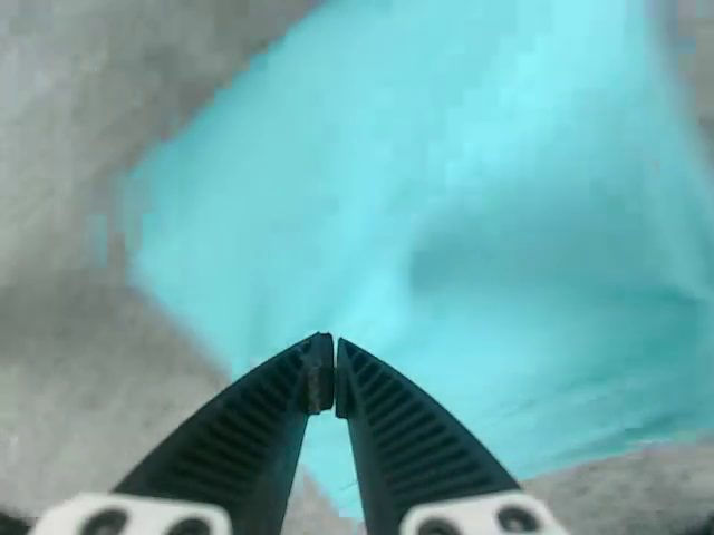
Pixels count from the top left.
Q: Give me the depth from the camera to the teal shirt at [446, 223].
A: It's roughly 169 millimetres from the lens.
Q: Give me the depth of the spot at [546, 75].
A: It's roughly 148 millimetres from the lens.
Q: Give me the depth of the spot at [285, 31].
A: It's roughly 144 millimetres from the lens.
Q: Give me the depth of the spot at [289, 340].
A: It's roughly 193 millimetres from the lens.
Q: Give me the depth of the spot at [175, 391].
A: It's roughly 205 millimetres from the lens.
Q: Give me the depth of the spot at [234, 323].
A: It's roughly 190 millimetres from the lens.
